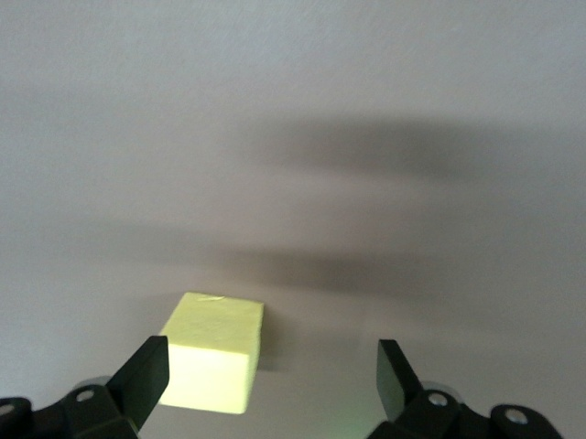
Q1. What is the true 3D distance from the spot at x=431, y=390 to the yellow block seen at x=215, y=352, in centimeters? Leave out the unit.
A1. 15.5

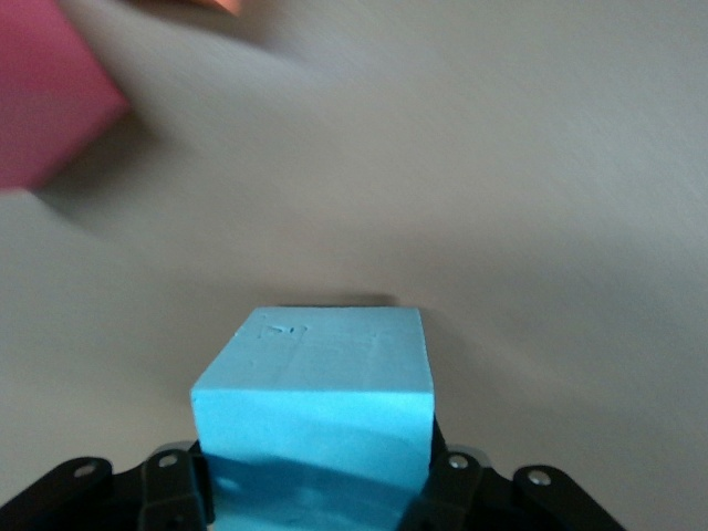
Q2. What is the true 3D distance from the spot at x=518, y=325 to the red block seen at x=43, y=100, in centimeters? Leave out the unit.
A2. 17.8

